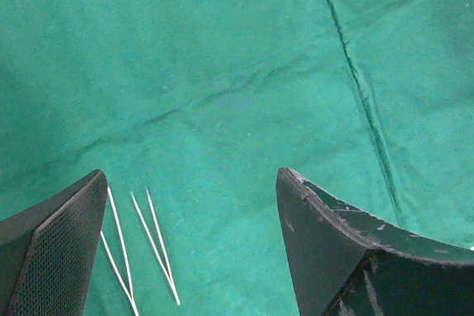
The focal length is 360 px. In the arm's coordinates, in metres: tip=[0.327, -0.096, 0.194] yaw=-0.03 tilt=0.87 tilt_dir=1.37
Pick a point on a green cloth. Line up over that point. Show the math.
Green cloth: pixel (186, 61)
Spot straight below the gripper: (153, 149)
Offset right in the image ≈ 0.030 m
Offset up in the image ≈ 0.080 m
Image right, in the arm's axes = (cos(yaw), sin(yaw)) = (cos(-0.03), sin(-0.03)) = (1.000, -0.030)
Image up, in the arm's axes = (-sin(yaw), cos(yaw)) = (0.030, 1.000)
Move = offset right × image right + offset up × image up = 0.030 × (1.000, -0.030) + 0.080 × (0.030, 1.000) = (0.032, 0.079) m
Goal = tip + move = (0.327, -0.096) + (0.032, 0.079) = (0.359, -0.017) m
Length of the move = √(0.032² + 0.079²) = 0.085 m
Lined up to begin with (within 0.02 m)? 0.085 ≥ 0.02, so no
